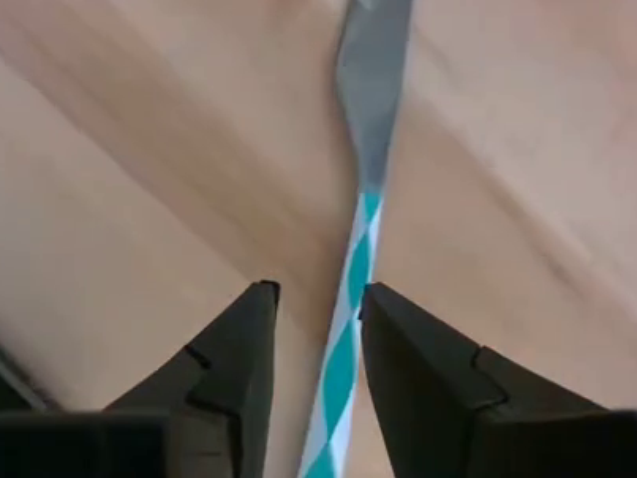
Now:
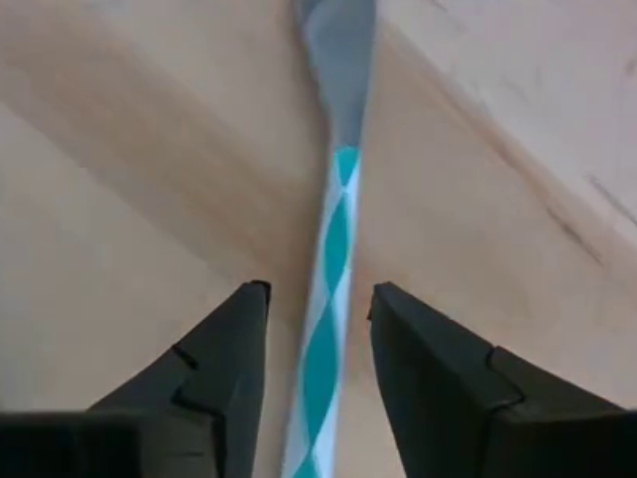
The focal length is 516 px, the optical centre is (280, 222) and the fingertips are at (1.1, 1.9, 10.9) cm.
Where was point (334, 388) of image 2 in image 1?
[350, 392]
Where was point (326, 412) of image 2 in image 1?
[342, 413]
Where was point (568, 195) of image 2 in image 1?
[556, 240]
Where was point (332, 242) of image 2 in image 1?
[355, 267]
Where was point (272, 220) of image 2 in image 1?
[303, 243]
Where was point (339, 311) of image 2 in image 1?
[356, 325]
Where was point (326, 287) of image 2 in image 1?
[348, 307]
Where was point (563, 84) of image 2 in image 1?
[557, 144]
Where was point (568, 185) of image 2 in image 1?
[557, 232]
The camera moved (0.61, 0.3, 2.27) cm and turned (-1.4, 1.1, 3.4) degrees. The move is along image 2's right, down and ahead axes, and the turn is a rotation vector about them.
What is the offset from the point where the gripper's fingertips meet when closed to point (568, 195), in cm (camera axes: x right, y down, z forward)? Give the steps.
In image 1: (556, 240)
Lens distortion: small
Without the rotation = (556, 240) rotated by (1.4, -1.1, -3.4) degrees = (544, 211)
Shift in x = 544 − 568 = -24 px
Pixels from centre = 544 − 280 = 264 px
Depth = (focal length × move right − pixels from centre × move ahead) ÷ shift = (516 × 0.61 − 264 × 2.27) ÷ (-24) = (314.76 − 599.28) ÷ (-24) = -284.52 ÷ (-24) = 11.9 cm
Right of the camera = (x − centre x) × depth ÷ focal length = (568 − 280) × 11.9 ÷ 516 = 6.6 cm
Down from the camera = (y − centre y) × depth ÷ focal length = (195 − 222) × 11.9 ÷ 516 = -0.6 cm
Offset = (right, down, depth) − fingertips = (6.6, -0.6, 11.9) − (1.1, 1.9, 10.9) = (5.5, -2.5, 1.0) cm
Between the fingers? no
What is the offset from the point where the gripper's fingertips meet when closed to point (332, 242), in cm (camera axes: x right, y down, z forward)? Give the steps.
In image 1: (355, 267)
Lens distortion: small
Without the rotation = (355, 267) rotated by (1.4, -1.1, -3.4) degrees = (347, 250)
Shift in x = 347 − 332 = 15 px
Pixels from centre = 347 − 280 = 67 px
Depth = (focal length × move right − pixels from centre × move ahead) ÷ shift = (516 × 0.61 − 67 × 2.27) ÷ 15 = (314.76 − 152.09) ÷ 15 = 162.67 ÷ 15 = 10.8 cm
Right of the camera = (x − centre x) × depth ÷ focal length = (332 − 280) × 10.8 ÷ 516 = 1.1 cm
Down from the camera = (y − centre y) × depth ÷ focal length = (242 − 222) × 10.8 ÷ 516 = 0.4 cm
Offset = (right, down, depth) − fingertips = (1.1, 0.4, 10.8) − (1.1, 1.9, 10.9) = (0.0, -1.5, -0.1) cm
Between the fingers? maybe
